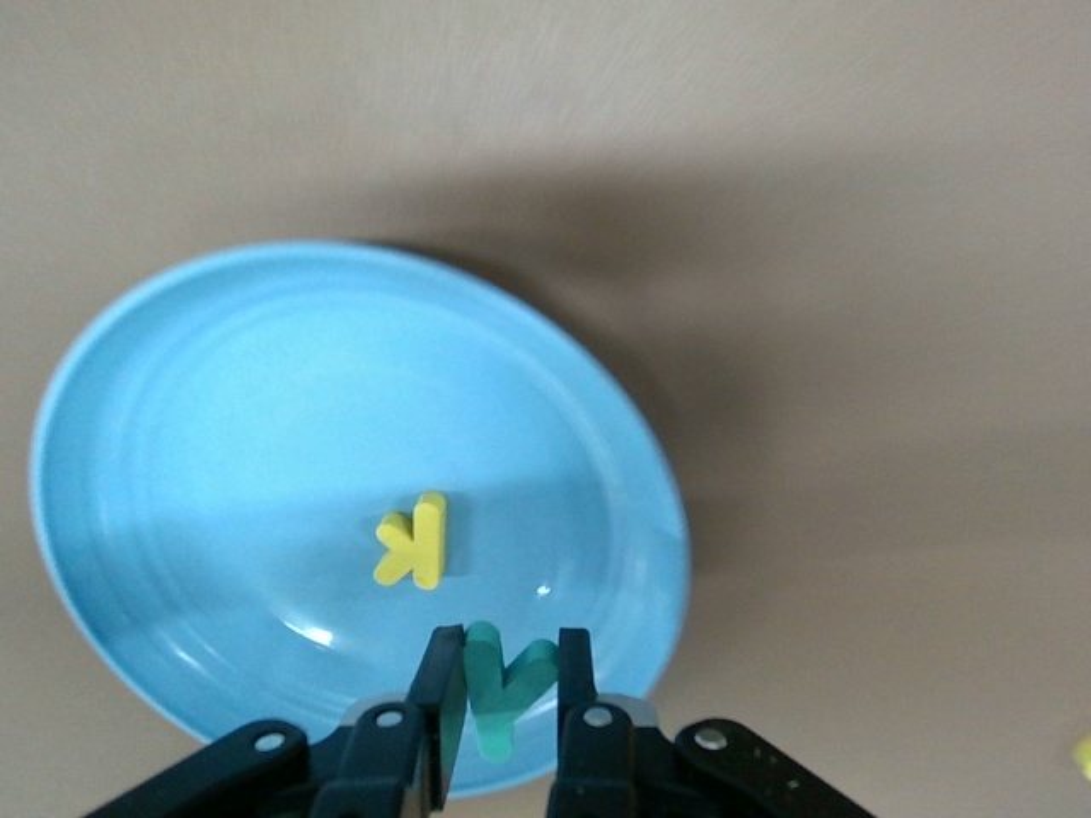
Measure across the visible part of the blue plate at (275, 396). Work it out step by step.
True size ≈ 18.7 cm
Edge pixels: (36, 526), (655, 442)
Apparent size = √((655 − 36)² + (526 − 442)²) = 625 px
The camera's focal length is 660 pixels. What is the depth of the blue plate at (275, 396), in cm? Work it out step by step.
Depth = focal length × true size / apparent size = 660 × 18.7 / 625 = 19.7 cm
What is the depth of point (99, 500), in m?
0.207
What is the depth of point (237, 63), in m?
0.173
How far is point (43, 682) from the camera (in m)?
0.261
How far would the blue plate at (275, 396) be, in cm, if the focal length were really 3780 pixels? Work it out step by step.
Depth = focal length × true size / apparent size = 3780 × 18.7 / 625 = 113.1 cm
